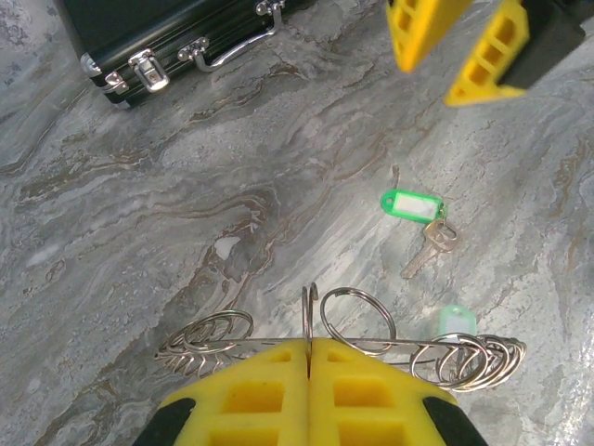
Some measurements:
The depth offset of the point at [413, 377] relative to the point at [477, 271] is -0.179m.
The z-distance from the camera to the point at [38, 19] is 0.493m.
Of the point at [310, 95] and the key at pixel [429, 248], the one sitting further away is the point at [310, 95].
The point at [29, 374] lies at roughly 0.282m from the camera.
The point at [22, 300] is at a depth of 0.314m.
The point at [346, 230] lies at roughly 0.283m from the camera.
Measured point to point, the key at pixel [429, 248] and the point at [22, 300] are 0.343m apart.
